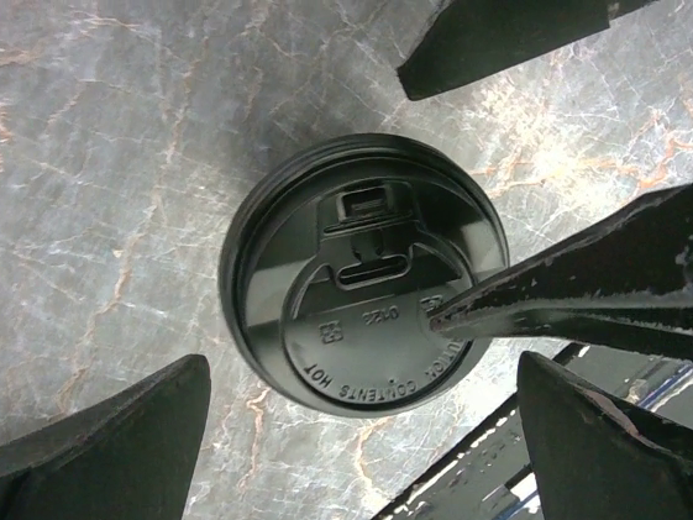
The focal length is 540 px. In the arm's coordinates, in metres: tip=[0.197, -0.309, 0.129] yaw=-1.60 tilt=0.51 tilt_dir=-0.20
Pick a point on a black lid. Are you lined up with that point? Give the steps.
Black lid: pixel (365, 237)
Spot straight below the gripper: (357, 347)
Offset right in the image ≈ 0.003 m
Offset up in the image ≈ 0.034 m
Image right, in the arm's axes = (cos(yaw), sin(yaw)) = (cos(-1.60), sin(-1.60)) = (-0.029, -1.000)
Image up, in the arm's axes = (-sin(yaw), cos(yaw)) = (1.000, -0.029)
Move = offset right × image right + offset up × image up = 0.003 × (-0.029, -1.000) + 0.034 × (1.000, -0.029) = (0.034, -0.004) m
New position = tip + move = (0.197, -0.309) + (0.034, -0.004) = (0.231, -0.313) m
Length of the move = √(0.034² + (-0.004)²) = 0.034 m
Lined up (within 0.02 m)? 0.034 ≥ 0.02, so no
